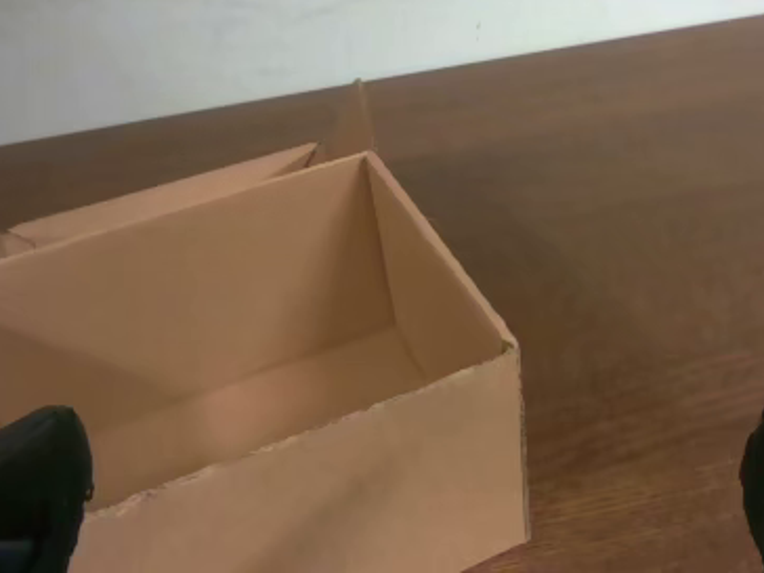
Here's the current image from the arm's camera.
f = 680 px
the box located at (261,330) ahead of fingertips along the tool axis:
18.7 cm
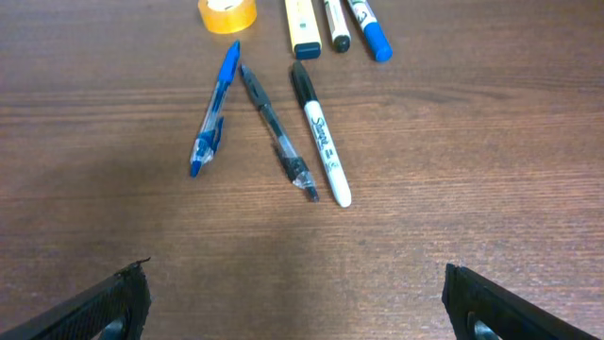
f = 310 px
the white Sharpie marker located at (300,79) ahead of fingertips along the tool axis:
18.5 cm
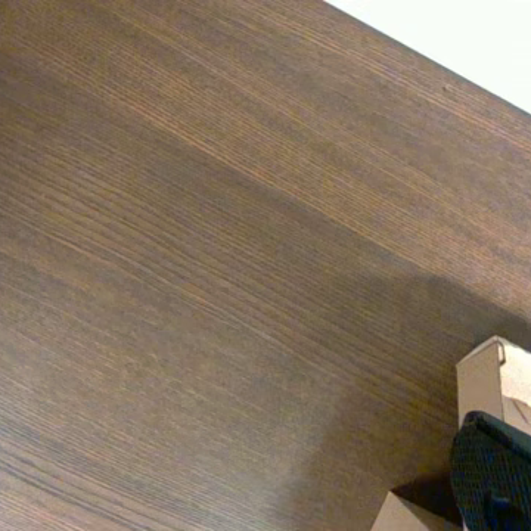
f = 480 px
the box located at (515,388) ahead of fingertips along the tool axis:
19.3 cm
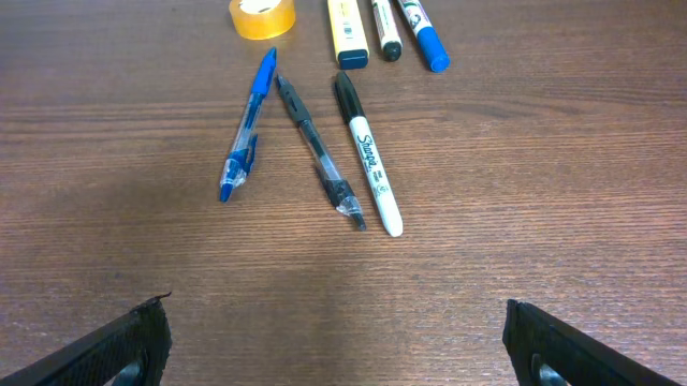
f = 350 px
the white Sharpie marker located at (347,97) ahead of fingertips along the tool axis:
18.0 cm
